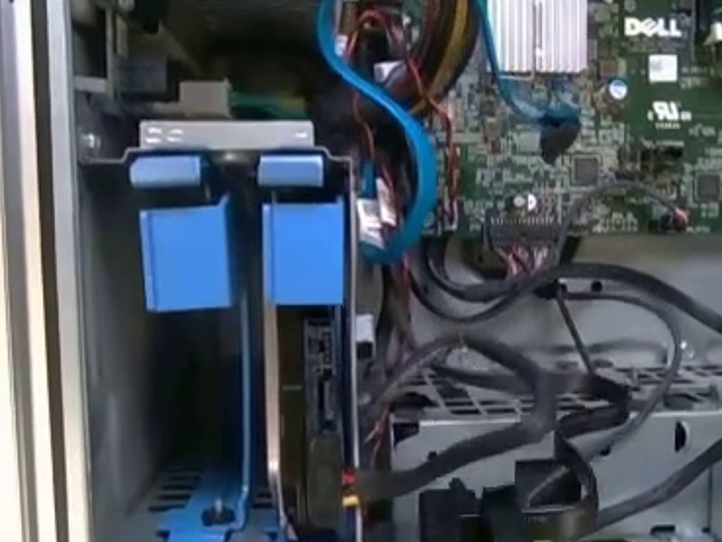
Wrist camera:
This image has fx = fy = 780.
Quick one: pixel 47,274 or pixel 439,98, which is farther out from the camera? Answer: pixel 439,98
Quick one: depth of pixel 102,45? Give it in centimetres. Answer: about 21.0 centimetres
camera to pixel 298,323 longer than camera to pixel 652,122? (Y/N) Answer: N
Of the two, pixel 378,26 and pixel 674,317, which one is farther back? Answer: pixel 674,317
